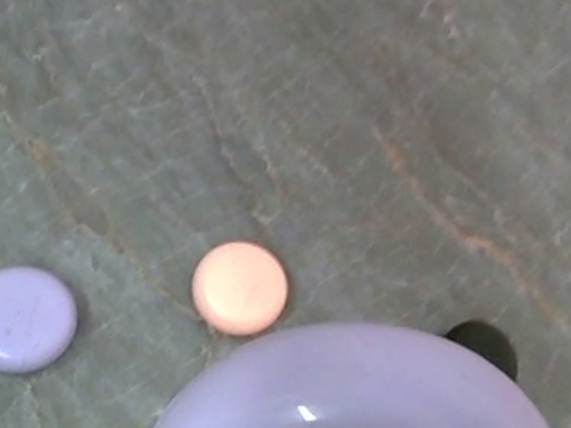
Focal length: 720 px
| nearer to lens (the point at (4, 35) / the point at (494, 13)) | the point at (4, 35) |
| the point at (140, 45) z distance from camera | 0.434 m |
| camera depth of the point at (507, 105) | 0.508 m |
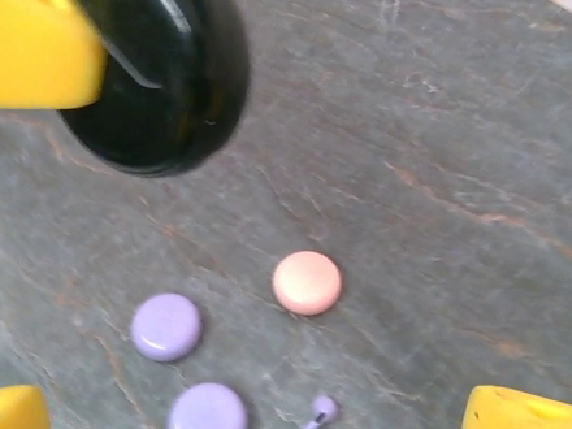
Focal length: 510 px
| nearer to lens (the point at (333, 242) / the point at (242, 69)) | the point at (242, 69) |
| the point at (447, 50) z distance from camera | 0.561 m |
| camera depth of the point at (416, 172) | 0.454 m |
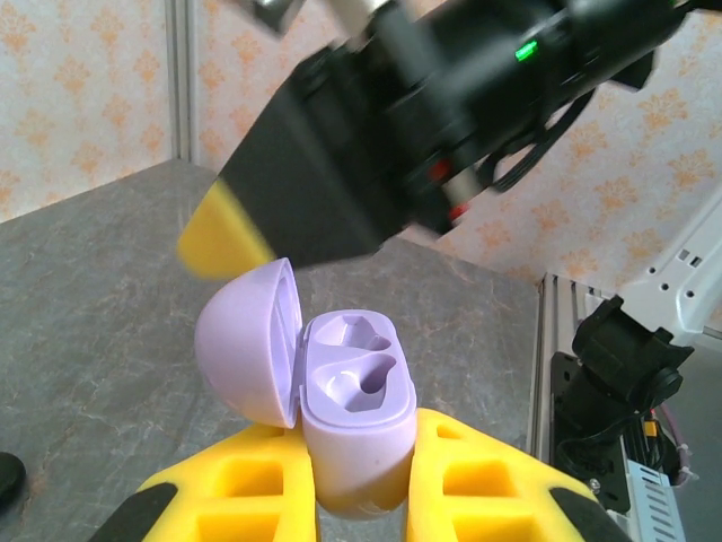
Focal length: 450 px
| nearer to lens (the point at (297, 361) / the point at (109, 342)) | the point at (297, 361) |
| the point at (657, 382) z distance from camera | 0.378 m |
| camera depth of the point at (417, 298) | 0.616 m |
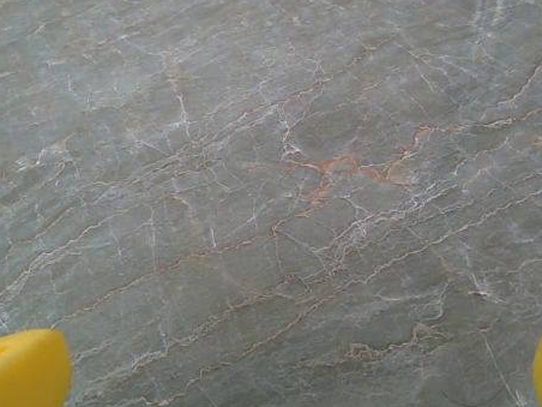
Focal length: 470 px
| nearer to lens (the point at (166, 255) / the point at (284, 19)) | the point at (166, 255) |
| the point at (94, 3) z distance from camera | 0.326 m |
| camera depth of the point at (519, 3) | 0.266 m |
